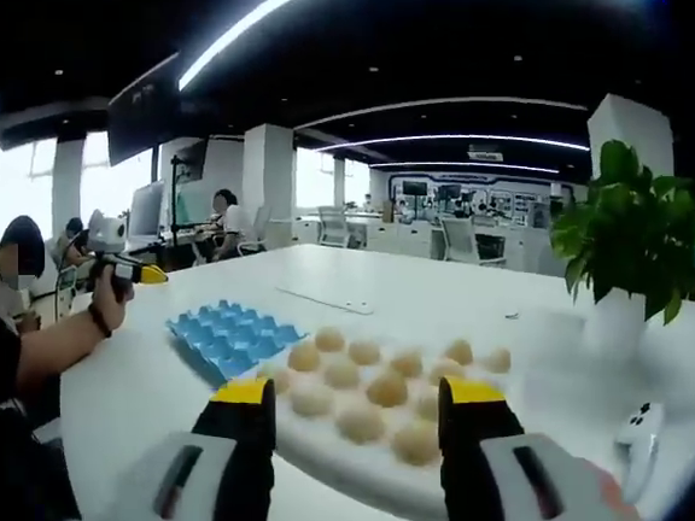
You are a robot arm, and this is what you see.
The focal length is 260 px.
The distance from the camera to the spot at 541,212 comes out to 2.43 meters.
Of the spot at 210,92 and the spot at 232,267, the one in front from the camera's view is the spot at 232,267.
The distance from the camera to the spot at 576,273 is 0.27 meters.
For the spot at 317,473 versus the spot at 422,192, closer to the camera is the spot at 317,473.
Looking through the camera, the spot at 249,187 is about 4.43 meters away.
